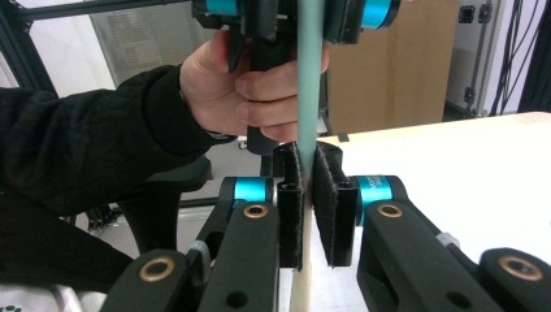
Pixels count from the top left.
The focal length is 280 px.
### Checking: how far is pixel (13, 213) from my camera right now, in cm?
I'd estimate 28.4 cm.

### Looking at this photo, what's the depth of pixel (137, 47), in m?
2.400 m.

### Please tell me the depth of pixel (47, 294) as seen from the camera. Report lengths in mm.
Roughly 278 mm.

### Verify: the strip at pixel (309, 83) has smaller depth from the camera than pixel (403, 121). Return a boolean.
true

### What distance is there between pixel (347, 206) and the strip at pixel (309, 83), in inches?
roughly 1.5 in

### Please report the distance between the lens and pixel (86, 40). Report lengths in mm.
Looks like 2373 mm.

